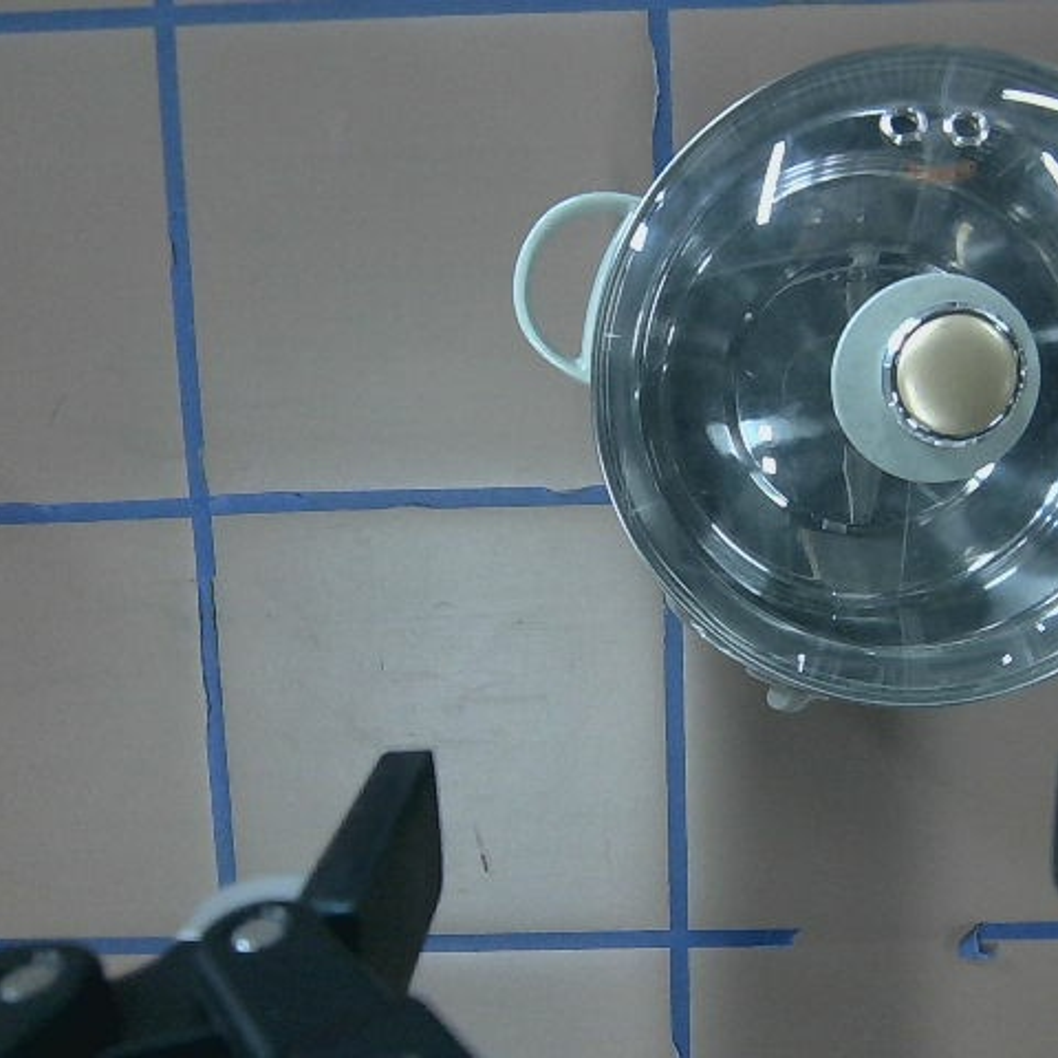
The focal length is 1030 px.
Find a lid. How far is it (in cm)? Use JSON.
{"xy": [920, 329], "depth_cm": 31.8}
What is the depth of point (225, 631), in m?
0.53
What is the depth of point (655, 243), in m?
0.38
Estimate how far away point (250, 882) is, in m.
0.54
